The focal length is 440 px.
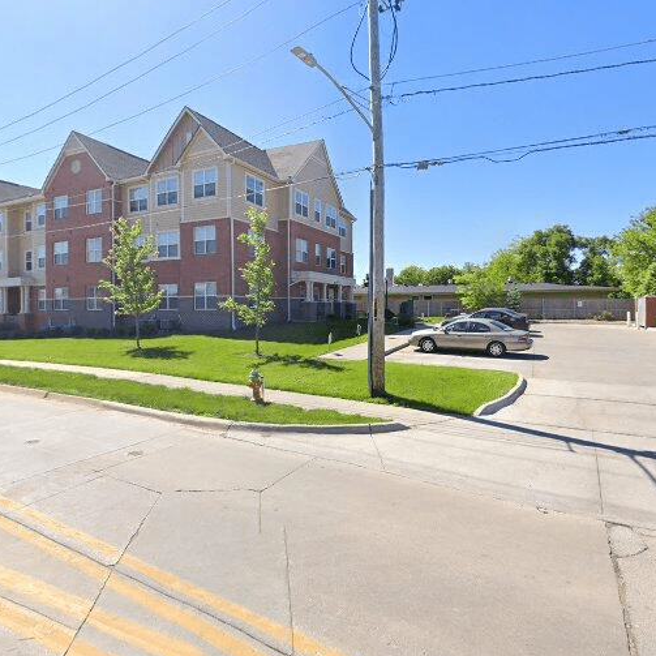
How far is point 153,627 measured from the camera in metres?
3.16

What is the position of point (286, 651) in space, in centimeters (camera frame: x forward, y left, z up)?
(290, 26, -205)

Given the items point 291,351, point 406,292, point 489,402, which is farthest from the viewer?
point 406,292

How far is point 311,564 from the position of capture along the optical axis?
153 inches

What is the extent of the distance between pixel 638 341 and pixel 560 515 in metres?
23.8

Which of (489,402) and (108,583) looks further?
(489,402)

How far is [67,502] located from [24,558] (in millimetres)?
1159

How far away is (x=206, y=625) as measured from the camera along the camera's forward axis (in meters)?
3.15

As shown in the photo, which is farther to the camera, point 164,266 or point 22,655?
point 164,266

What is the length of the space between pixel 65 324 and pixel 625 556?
111 ft

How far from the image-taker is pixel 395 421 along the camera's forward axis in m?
8.41

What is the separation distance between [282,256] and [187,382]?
1680cm

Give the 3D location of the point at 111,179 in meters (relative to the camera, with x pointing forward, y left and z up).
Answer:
(28.34, 13.69, 9.51)

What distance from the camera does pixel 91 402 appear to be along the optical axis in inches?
405

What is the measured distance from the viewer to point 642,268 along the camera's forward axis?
144 feet

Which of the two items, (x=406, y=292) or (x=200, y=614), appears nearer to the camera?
(x=200, y=614)

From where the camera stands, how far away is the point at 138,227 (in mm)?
21004

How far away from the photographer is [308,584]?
359cm

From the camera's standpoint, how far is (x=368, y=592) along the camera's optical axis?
3.49 metres

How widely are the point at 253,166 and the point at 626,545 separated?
2576 centimetres

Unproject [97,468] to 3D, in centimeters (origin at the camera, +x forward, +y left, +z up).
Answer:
(623, 313, -190)

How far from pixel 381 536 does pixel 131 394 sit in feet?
26.7

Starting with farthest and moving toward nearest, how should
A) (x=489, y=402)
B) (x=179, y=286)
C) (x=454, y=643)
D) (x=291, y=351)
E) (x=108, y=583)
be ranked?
(x=179, y=286) → (x=291, y=351) → (x=489, y=402) → (x=108, y=583) → (x=454, y=643)
